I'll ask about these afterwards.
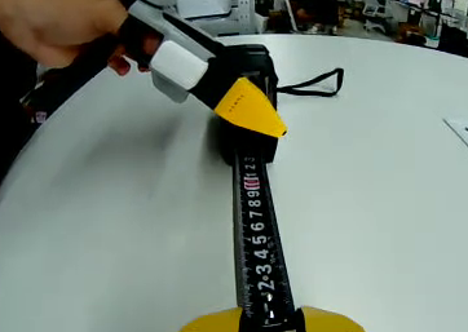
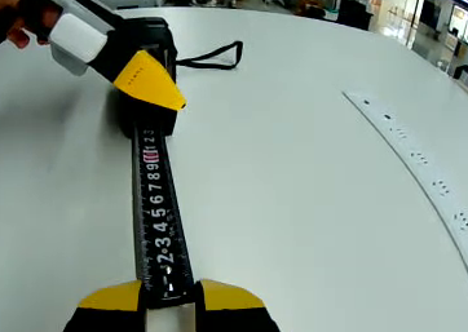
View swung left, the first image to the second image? no
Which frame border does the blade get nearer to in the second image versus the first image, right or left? left
